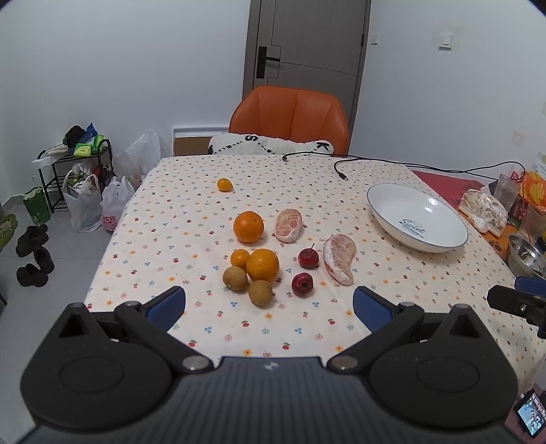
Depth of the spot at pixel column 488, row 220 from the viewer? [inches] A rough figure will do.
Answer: About 17 in.
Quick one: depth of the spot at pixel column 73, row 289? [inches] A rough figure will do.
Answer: About 41 in.
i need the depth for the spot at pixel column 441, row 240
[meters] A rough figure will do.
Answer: About 0.38 m.
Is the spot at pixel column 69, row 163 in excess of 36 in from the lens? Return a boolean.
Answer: True
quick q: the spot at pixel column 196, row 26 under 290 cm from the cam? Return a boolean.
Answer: True
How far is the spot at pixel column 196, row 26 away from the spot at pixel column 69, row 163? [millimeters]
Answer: About 1346 mm.
